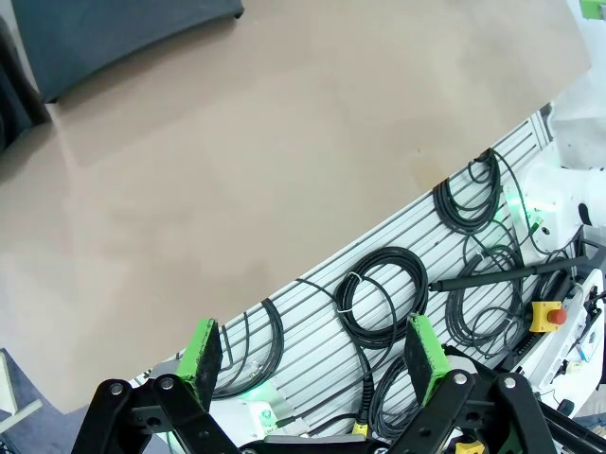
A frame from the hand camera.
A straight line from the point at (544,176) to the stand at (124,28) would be 772 millimeters long.
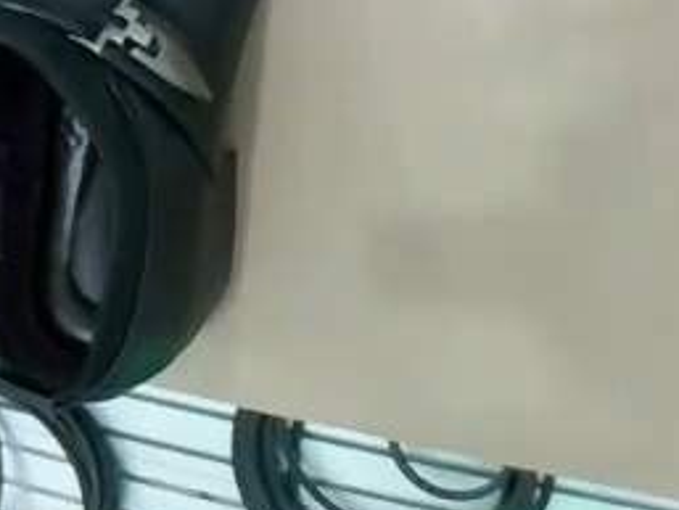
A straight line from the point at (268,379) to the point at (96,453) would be 254 millimeters long.
